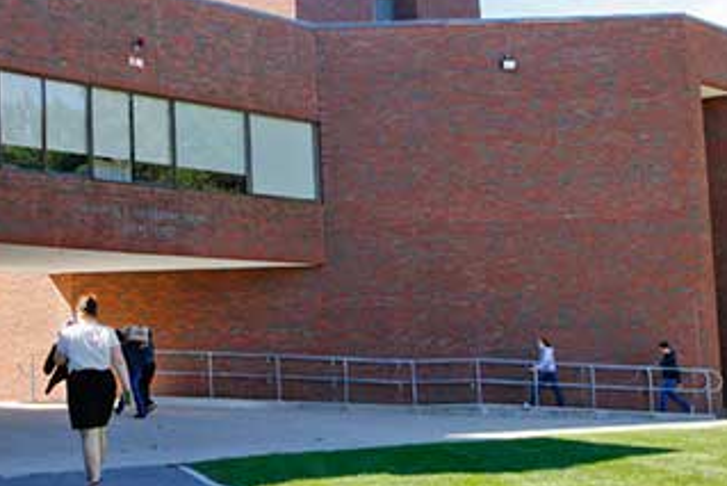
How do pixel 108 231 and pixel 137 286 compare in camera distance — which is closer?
pixel 108 231

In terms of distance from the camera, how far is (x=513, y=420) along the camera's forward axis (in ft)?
86.4

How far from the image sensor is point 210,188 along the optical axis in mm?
27634

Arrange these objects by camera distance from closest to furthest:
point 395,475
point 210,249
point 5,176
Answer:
point 395,475
point 5,176
point 210,249

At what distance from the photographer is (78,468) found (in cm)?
1598

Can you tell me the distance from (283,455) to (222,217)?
425 inches

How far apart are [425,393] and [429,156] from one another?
4.33 metres

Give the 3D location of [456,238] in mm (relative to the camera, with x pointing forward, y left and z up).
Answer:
(29967, -1694, 91)

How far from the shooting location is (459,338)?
29.8 meters

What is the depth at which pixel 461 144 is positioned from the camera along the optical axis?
99.2 feet

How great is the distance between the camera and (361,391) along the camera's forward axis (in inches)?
1179

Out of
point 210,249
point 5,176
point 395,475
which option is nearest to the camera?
point 395,475

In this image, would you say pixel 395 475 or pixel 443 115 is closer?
pixel 395 475

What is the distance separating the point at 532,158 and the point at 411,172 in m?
2.23

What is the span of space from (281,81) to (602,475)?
50.5 feet

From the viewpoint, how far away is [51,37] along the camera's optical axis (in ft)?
79.9

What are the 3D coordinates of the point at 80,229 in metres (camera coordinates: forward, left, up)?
(24.70, 4.33, 0.20)

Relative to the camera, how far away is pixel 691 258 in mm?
29973

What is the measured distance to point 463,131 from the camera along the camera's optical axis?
30.3 m

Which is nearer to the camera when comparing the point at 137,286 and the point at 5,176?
the point at 5,176

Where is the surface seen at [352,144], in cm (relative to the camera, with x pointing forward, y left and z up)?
(3022, 21, 182)

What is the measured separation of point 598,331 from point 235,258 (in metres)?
6.73

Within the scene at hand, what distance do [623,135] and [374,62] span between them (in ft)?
15.6
